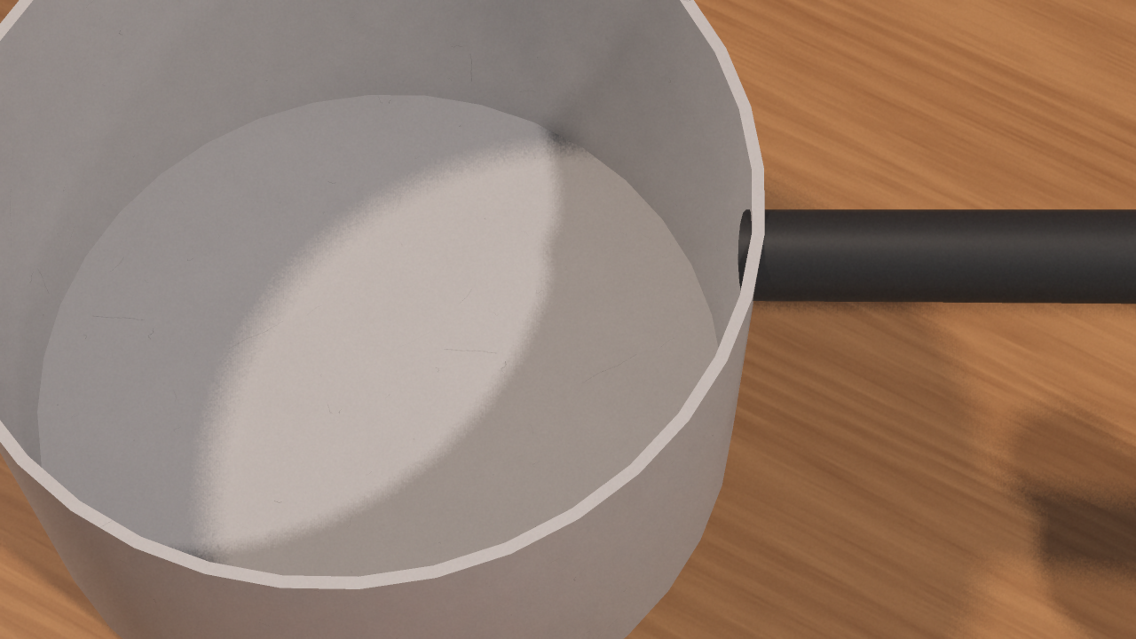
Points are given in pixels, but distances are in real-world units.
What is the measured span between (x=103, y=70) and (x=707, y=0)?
0.188 meters

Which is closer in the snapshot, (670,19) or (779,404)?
(670,19)

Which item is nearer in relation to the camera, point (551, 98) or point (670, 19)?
point (670, 19)

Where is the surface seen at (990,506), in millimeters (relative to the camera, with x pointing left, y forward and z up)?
(-114, 745, -50)

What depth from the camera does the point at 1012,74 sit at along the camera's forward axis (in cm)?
80.5

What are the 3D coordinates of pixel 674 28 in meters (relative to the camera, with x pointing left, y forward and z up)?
(-0.027, 0.694, 0.073)

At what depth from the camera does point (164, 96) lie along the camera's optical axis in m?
0.761

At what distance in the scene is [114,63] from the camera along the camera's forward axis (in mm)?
733

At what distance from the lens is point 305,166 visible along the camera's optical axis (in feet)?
2.590

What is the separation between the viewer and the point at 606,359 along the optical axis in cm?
76.1

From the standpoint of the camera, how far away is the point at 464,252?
2.548 feet

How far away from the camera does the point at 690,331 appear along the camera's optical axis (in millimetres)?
765

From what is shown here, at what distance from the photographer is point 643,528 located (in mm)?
665

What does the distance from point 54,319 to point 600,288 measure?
152 mm

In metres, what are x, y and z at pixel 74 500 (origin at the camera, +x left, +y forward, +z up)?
(0.111, 0.625, -0.041)

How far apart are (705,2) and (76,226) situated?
196 millimetres

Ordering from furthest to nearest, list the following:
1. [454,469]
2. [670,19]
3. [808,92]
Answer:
[808,92]
[454,469]
[670,19]

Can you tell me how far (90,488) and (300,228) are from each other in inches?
3.76

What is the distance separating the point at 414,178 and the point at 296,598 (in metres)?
0.196

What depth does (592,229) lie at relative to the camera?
2.557 feet

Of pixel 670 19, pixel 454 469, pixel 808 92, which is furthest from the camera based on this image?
pixel 808 92

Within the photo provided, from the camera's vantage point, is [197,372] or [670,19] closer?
[670,19]

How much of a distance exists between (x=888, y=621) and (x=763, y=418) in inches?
2.63
